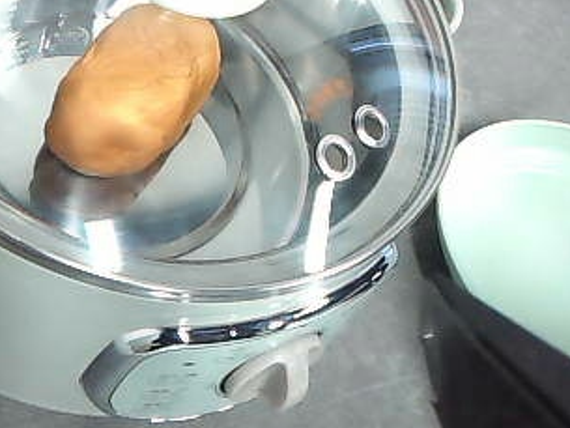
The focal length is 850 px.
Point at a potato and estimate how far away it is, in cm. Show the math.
Pixel: (126, 101)
Edge pixels: (86, 52), (184, 130)
Size in the image = sqrt((184 - 86)^2 + (130 - 52)^2) = 125 px
True size: about 5.3 cm
Depth = focal length * true size / size in the image = 850 * 5.3 / 125 = 36.0 cm
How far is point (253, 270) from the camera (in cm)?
26.6
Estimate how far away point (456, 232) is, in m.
0.471
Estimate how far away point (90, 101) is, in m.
0.333
